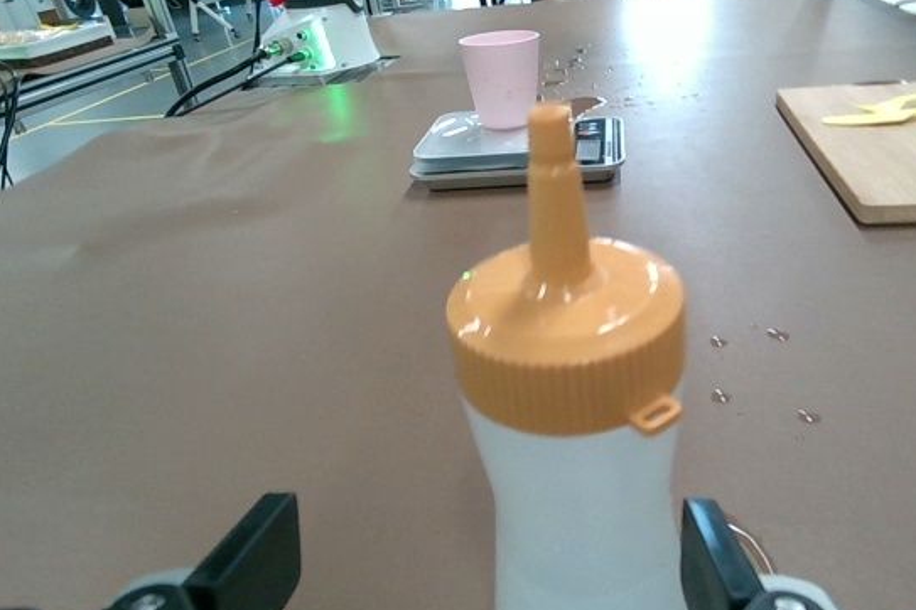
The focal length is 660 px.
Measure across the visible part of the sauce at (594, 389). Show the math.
Actual span ≈ 4.6 cm
Opposite edges: (462, 394), (678, 386)
Apparent span = √((678 - 462)² + (394 - 386)²) = 216 px
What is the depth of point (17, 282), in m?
0.532
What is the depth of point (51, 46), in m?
1.629
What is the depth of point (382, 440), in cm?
33.5
